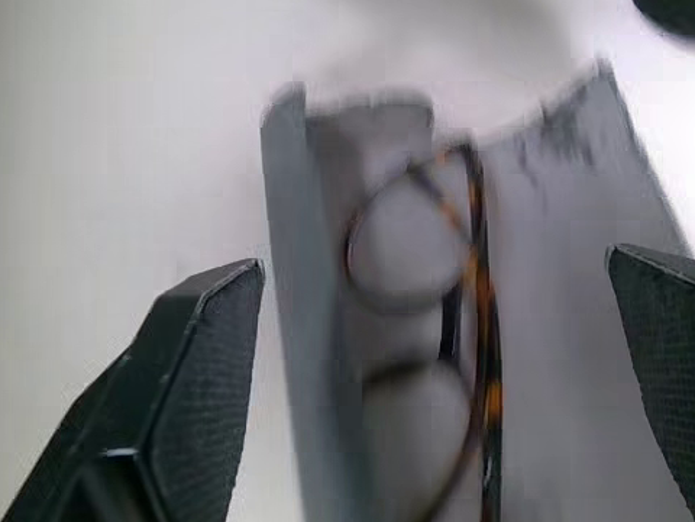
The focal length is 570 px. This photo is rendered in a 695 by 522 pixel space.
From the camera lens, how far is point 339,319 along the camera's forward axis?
0.468 feet

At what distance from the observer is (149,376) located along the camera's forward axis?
0.07m

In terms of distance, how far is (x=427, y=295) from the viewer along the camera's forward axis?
18.1cm

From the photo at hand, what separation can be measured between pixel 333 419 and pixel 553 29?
0.655 feet

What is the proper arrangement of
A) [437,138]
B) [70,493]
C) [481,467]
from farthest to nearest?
[437,138] → [481,467] → [70,493]

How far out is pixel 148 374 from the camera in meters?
0.07

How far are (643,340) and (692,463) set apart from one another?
20 millimetres

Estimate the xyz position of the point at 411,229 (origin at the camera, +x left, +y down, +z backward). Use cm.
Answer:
(-2.2, -1.0, -19.1)

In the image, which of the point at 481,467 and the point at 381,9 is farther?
the point at 381,9

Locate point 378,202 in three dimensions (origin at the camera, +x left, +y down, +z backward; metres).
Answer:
(-0.011, -0.020, -0.194)

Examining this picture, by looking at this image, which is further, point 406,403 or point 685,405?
point 406,403

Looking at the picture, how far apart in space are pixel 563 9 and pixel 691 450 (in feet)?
0.76

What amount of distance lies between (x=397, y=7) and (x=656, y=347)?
0.20m

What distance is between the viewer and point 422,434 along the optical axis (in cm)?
16.0

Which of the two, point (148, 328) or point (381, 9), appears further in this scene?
point (381, 9)

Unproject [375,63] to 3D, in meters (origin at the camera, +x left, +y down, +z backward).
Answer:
(-0.011, -0.078, -0.222)

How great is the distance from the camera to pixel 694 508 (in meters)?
0.07

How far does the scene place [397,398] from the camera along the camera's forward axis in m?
0.17

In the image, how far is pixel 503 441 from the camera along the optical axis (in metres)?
0.16

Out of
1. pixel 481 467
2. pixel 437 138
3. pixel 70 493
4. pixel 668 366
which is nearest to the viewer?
pixel 70 493

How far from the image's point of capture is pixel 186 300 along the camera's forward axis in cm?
7.5

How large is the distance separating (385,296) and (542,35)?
144mm

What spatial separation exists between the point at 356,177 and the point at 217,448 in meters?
0.13
